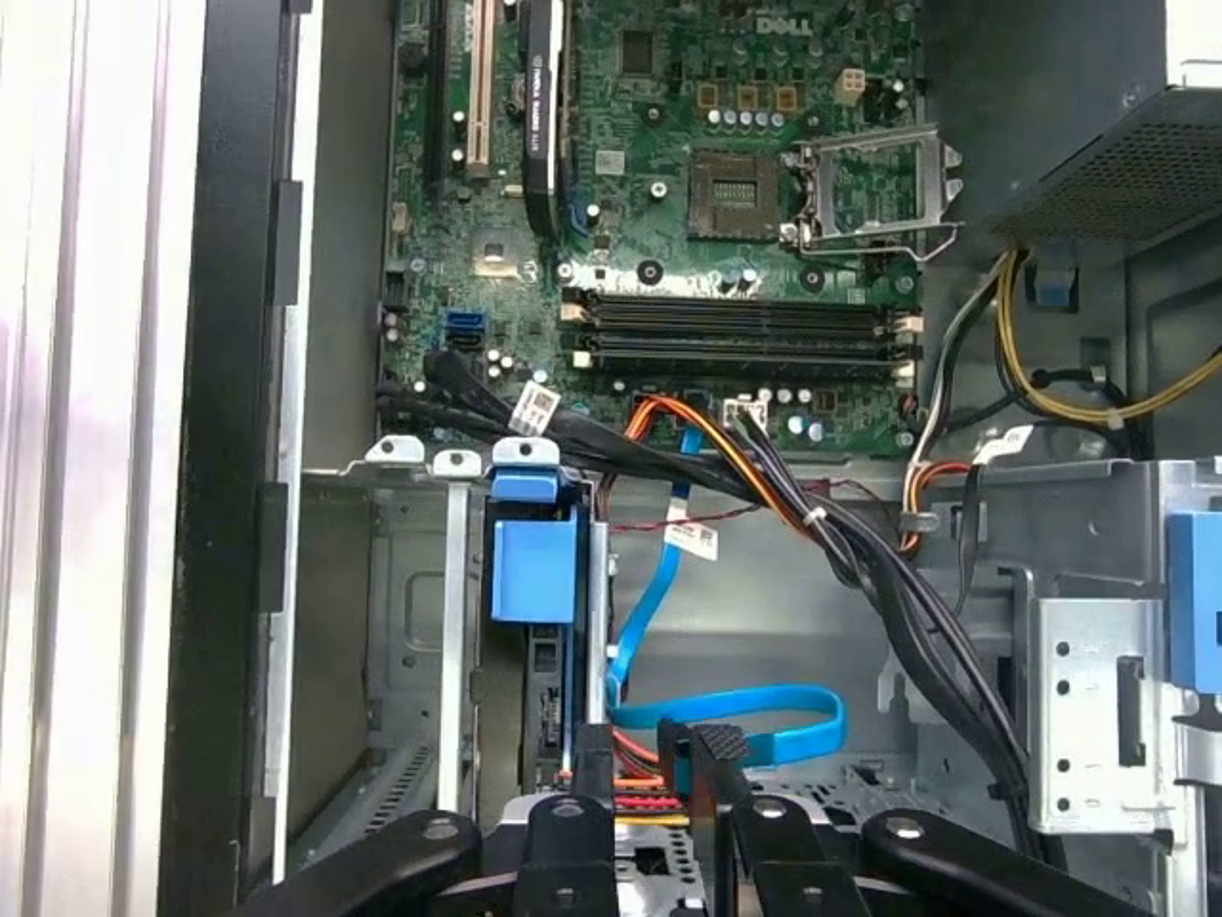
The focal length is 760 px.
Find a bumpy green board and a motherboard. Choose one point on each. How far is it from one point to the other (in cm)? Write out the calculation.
Bumpy green board: at (655, 65), depth ~ 35.2 cm
Motherboard: at (669, 195), depth ~ 34.8 cm
Difference in the image plane ~ 6.3 cm
Depth difference = 35.2 - 34.8 = 0.4 cm
Distance = sqrt(difference in the image plane**2 + depth difference**2) = sqrt(6.3**2 + 0.4**2) = 6.3 cm
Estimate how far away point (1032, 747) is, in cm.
19.8
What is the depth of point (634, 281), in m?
0.345
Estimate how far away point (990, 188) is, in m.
0.304
